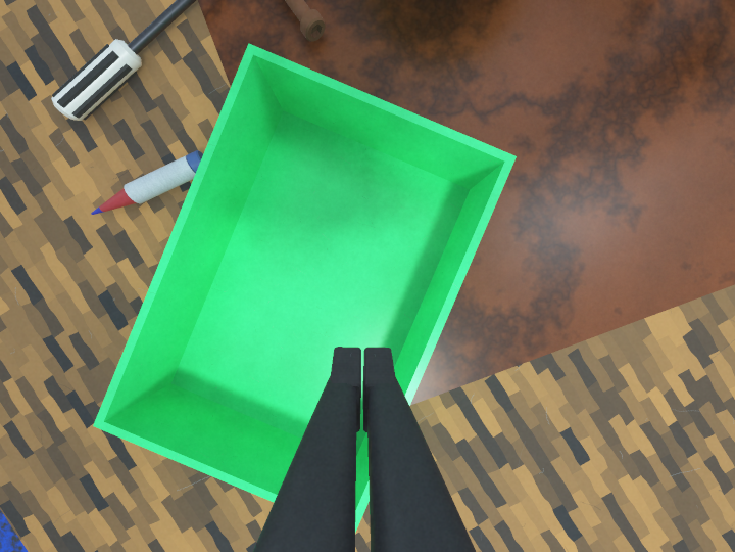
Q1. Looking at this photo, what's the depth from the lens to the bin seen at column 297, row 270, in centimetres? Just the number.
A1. 23.6

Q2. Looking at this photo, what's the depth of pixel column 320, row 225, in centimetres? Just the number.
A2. 23.6

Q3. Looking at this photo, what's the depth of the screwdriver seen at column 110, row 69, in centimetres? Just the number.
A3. 22.1

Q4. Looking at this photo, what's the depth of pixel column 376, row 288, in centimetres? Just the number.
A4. 23.6

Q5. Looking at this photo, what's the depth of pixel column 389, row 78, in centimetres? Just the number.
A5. 23.6

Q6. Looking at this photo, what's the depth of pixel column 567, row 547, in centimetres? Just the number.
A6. 24.3

